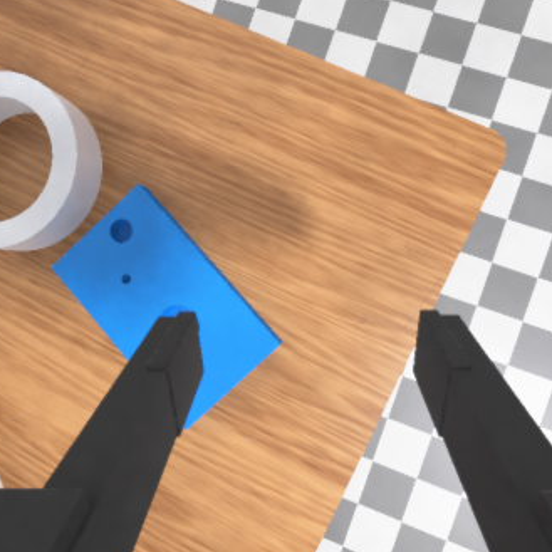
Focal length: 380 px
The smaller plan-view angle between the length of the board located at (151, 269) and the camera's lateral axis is 48 deg.
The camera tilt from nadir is 9 deg.
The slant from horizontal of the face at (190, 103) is 0 deg.
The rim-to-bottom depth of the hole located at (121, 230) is 9 mm.
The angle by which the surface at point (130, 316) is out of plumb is 90 deg.
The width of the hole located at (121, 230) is 15 mm.
